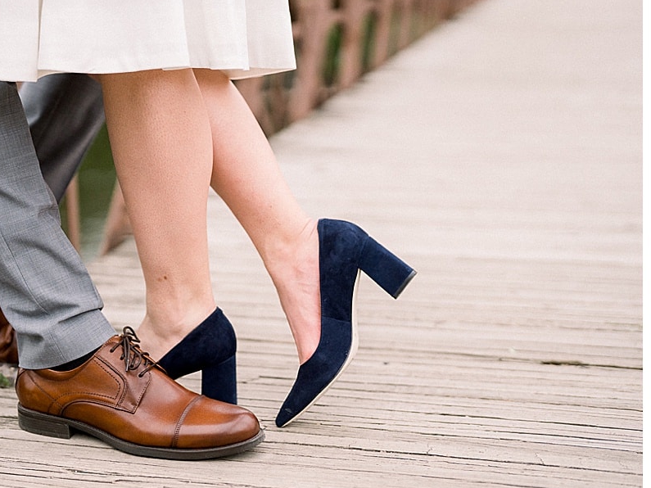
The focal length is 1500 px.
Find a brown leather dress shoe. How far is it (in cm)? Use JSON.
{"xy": [132, 408], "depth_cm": 171.6}
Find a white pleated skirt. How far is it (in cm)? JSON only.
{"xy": [124, 0], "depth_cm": 158.6}
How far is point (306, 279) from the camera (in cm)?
176.5
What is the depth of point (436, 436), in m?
1.79
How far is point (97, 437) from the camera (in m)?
1.76
